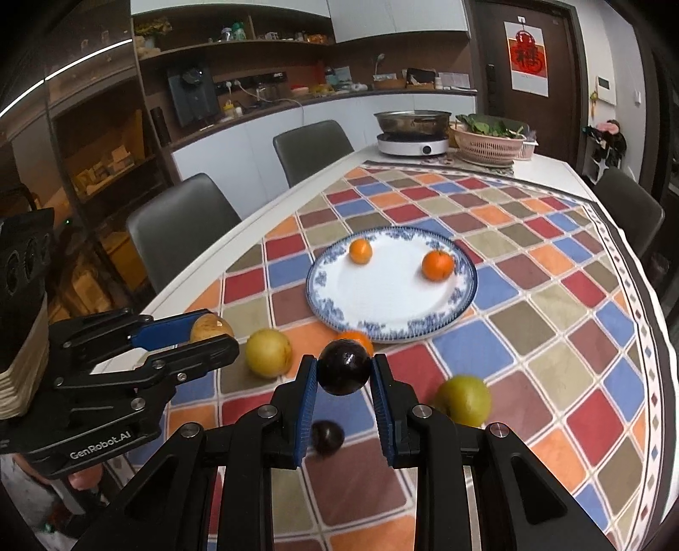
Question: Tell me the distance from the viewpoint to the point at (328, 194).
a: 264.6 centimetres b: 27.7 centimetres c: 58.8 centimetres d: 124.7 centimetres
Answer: c

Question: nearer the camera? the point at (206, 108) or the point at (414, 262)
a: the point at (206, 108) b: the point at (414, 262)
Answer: b

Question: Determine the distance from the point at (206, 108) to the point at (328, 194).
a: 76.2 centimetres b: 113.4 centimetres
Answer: b

